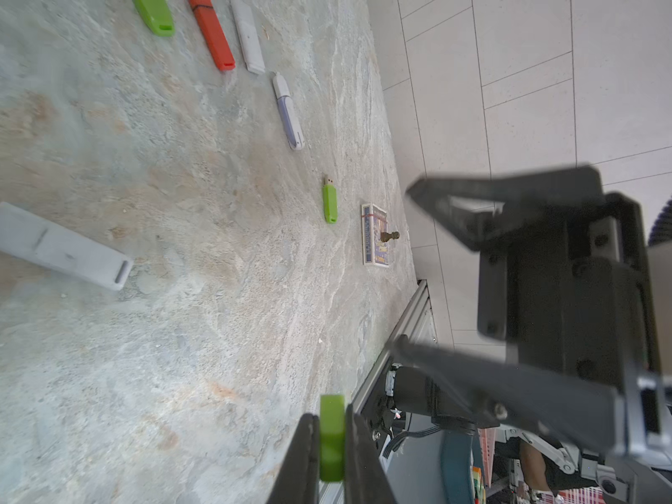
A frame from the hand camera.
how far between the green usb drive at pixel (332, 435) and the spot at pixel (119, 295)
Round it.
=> 14 cm
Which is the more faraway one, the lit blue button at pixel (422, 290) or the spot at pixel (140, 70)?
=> not in frame
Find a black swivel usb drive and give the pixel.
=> no black swivel usb drive in view
